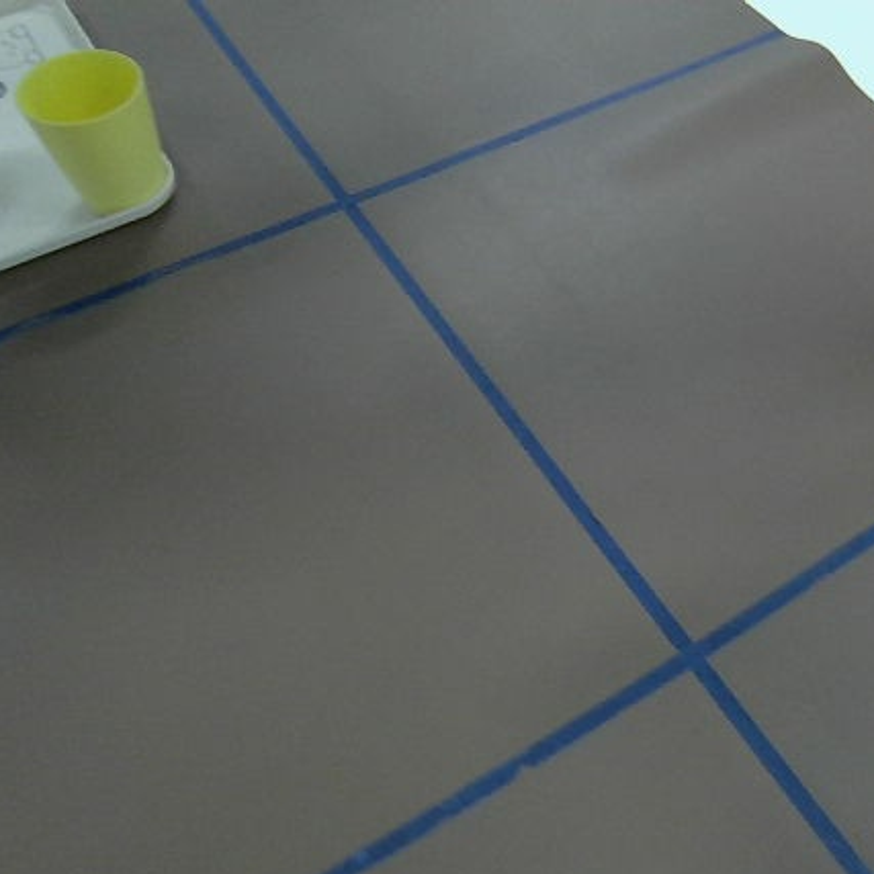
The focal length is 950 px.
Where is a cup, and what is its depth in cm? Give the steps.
Pixel: (84, 101)
Endpoints: (45, 148), (152, 113)
Size in the image = √((152 - 45)² + (148 - 113)²) = 113 px
Actual size ≈ 6.9 cm
Distance = focal length · actual size / size in the image = 950 · 6.9 / 113 = 58.0 cm
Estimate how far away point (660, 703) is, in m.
0.471
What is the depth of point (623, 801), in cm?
44.4
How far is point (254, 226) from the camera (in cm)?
64.9
